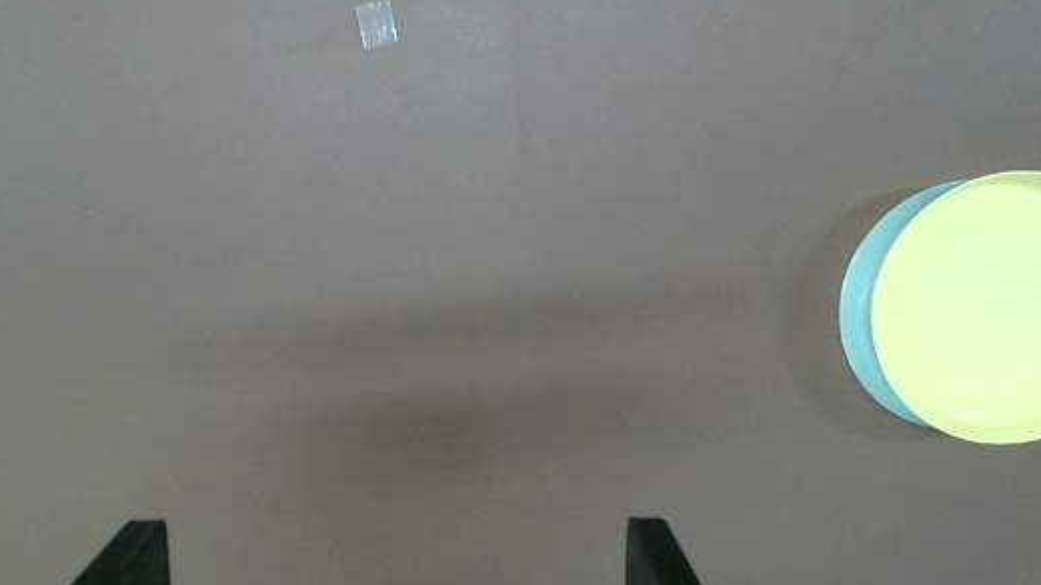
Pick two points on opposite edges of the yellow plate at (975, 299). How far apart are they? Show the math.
Physical size ≈ 17.9 cm
Opposite edges: (975, 181), (975, 439)
Apparent size = 439 - 181 = 258 px
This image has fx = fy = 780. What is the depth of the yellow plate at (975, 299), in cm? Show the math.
Distance = focal length · physical size / apparent size = 780 · 17.9 / 258 = 54.1 cm
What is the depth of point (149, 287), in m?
0.565
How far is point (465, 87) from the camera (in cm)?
53.8
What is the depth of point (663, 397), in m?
0.565
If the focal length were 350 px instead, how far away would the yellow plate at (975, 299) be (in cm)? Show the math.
Distance = focal length · physical size / apparent size = 350 · 17.9 / 258 = 24.3 cm
